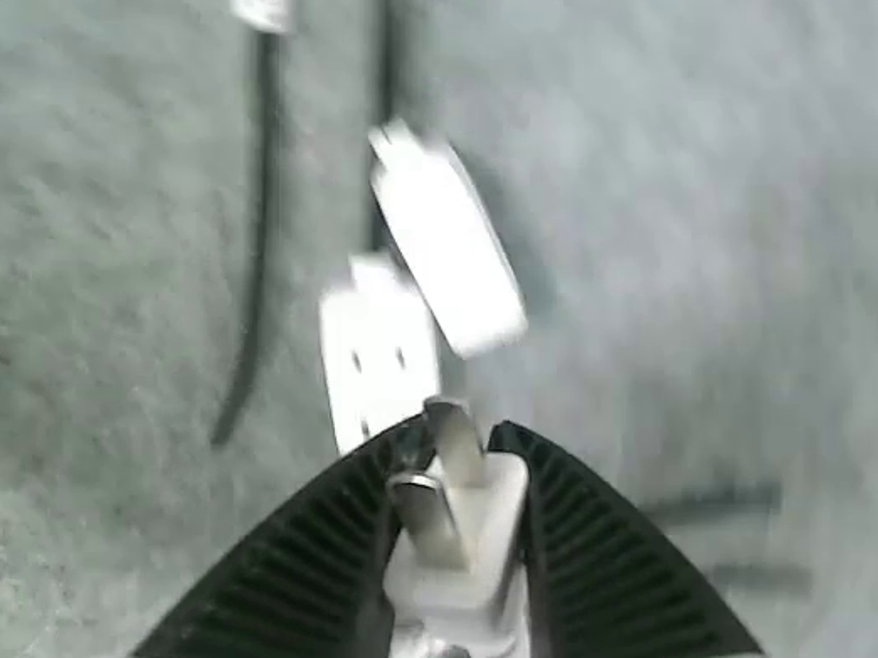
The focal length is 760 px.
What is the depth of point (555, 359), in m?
0.23
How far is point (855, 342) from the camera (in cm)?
24.2
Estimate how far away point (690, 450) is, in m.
0.25
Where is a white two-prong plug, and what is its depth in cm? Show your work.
Location: (456, 573)
Endpoints: (394, 550), (516, 548)
Size in the image = √((516 − 394)² + (550 − 548)²) = 122 px
True size ≈ 1.7 cm
Distance from the camera = focal length × true size ÷ size in the image = 760 × 1.7 ÷ 122 = 10.6 cm
